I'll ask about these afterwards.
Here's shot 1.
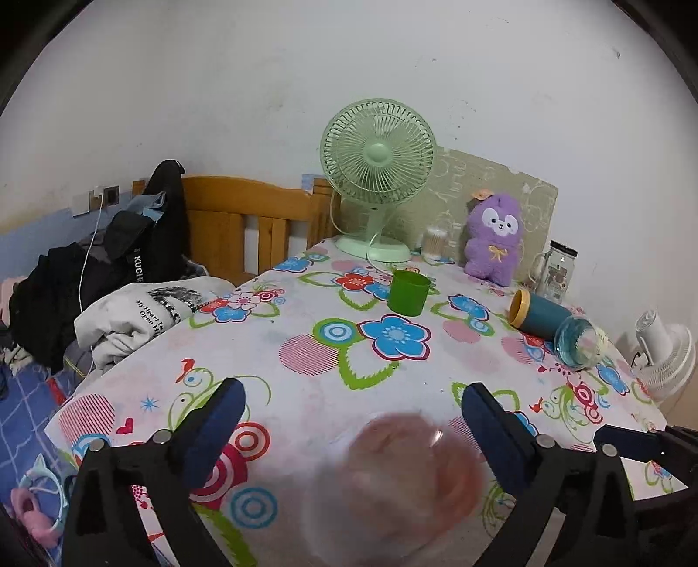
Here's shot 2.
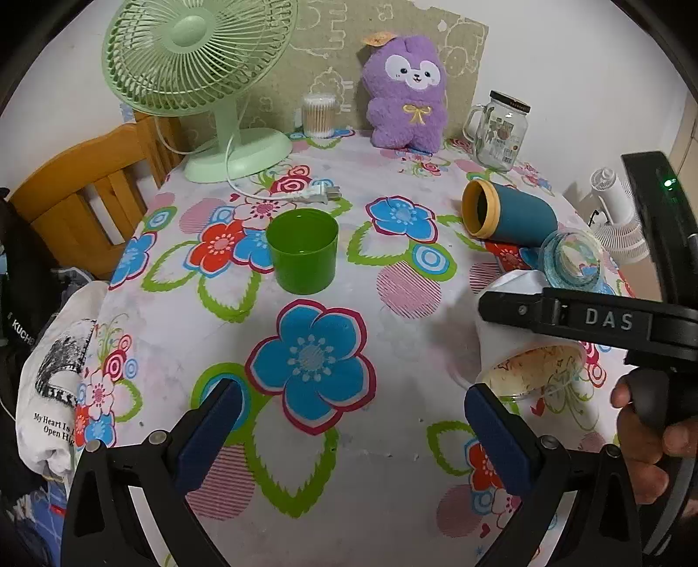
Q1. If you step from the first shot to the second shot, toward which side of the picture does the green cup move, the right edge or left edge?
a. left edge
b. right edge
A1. a

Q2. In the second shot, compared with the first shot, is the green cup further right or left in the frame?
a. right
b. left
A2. b

